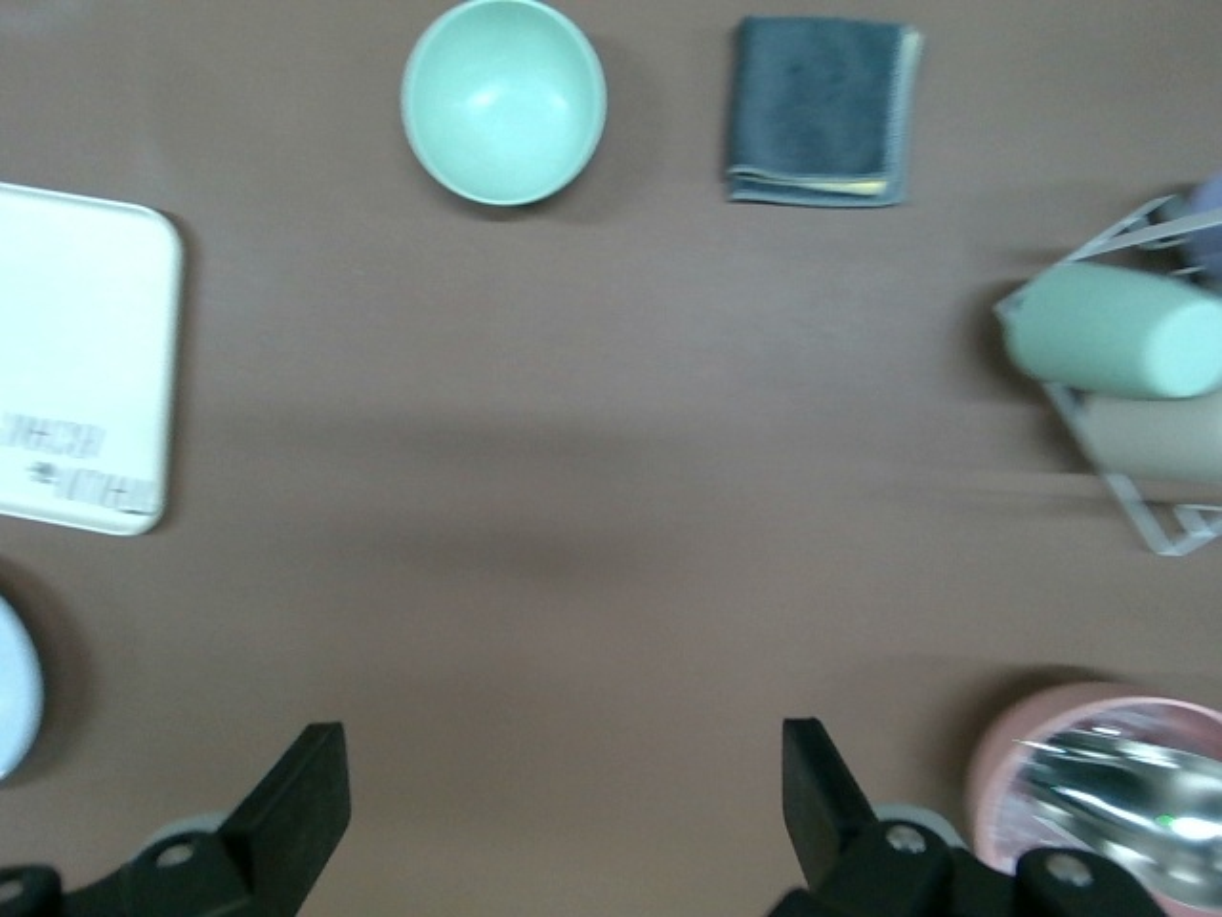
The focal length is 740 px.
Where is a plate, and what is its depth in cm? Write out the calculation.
Pixel: (90, 268)
Endpoints: (91, 199), (91, 528)
Apparent span = 528 - 199 = 329 px
Actual span ≈ 26.6 cm
Distance = focal length * actual span / apparent span = 740 * 26.6 / 329 = 59.8 cm
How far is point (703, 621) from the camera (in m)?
0.59
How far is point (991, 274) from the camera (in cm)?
53.3
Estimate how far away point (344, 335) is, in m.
0.58
